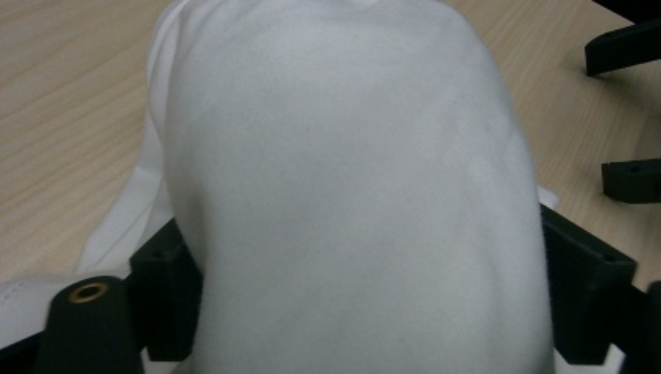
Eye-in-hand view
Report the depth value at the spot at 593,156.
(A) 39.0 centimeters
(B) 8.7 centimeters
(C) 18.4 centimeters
(C) 18.4 centimeters
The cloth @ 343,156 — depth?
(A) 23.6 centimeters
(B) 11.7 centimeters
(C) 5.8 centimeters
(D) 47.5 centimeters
(C) 5.8 centimeters
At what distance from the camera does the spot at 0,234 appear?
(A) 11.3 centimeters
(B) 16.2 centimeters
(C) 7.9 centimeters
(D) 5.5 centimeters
(A) 11.3 centimeters
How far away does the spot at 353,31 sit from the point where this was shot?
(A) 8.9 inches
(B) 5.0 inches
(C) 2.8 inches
(C) 2.8 inches
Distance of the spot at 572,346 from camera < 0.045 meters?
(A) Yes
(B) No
(B) No
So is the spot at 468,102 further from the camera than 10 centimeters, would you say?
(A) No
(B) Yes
(A) No
